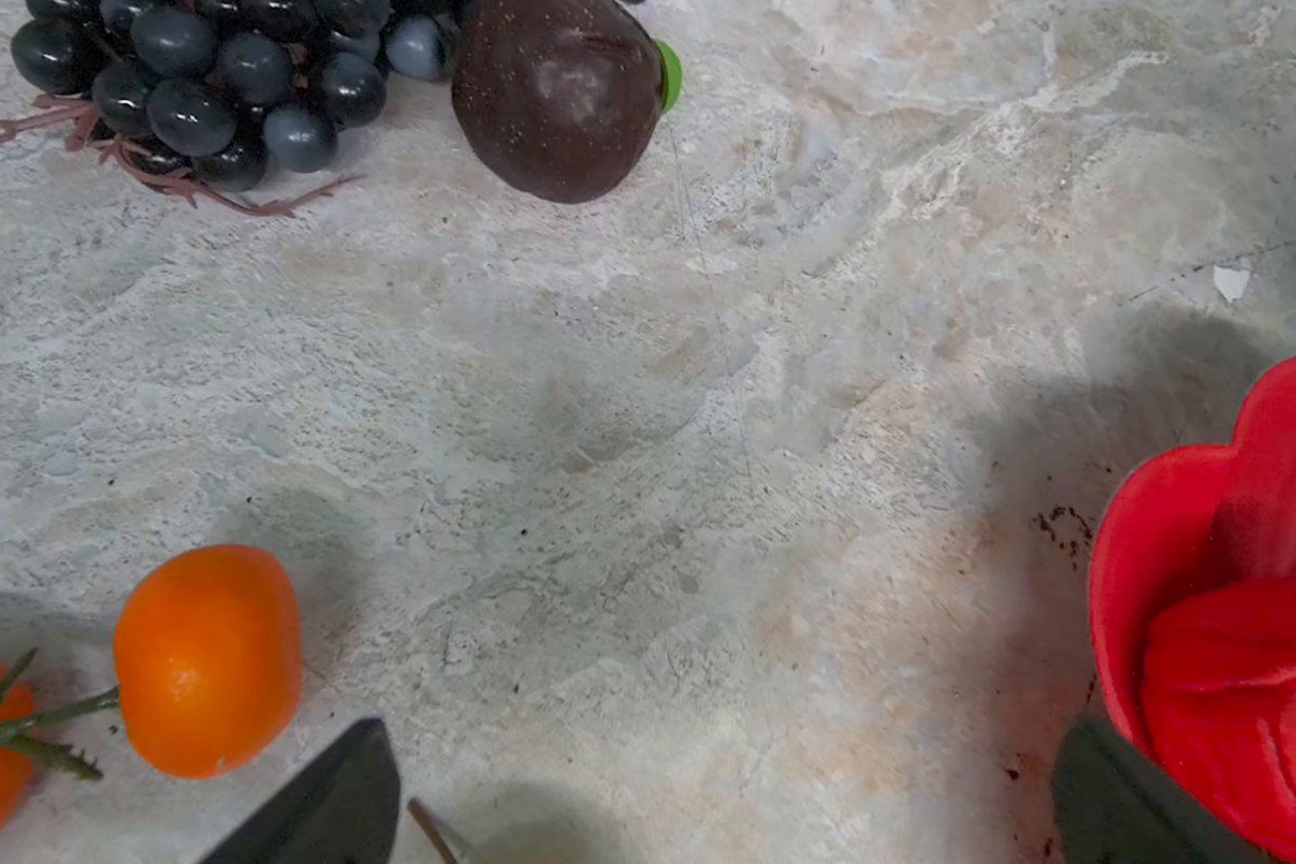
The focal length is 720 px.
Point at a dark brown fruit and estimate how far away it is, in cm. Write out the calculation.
Location: (558, 70)
Edges: (495, 171), (613, 0)
Apparent size = √((613 - 495)² + (171 - 0)²) = 208 px
Physical size ≈ 5.7 cm
Distance = focal length · physical size / apparent size = 720 · 5.7 / 208 = 19.7 cm
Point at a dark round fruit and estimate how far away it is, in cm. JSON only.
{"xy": [193, 119], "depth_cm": 18.3}
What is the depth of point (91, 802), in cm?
16.1
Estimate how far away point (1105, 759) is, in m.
0.08
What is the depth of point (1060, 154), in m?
0.30
